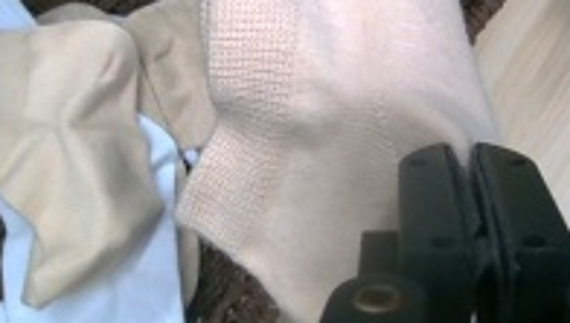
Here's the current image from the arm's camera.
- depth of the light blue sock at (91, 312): 323 mm.
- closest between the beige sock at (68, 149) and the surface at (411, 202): The surface at (411, 202).
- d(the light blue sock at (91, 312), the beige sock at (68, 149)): 79 mm.
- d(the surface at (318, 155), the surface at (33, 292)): 206 mm.
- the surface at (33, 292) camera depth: 294 mm.
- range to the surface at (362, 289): 72 mm.
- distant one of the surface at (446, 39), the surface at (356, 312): The surface at (446, 39).
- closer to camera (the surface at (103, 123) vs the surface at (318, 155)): The surface at (318, 155).
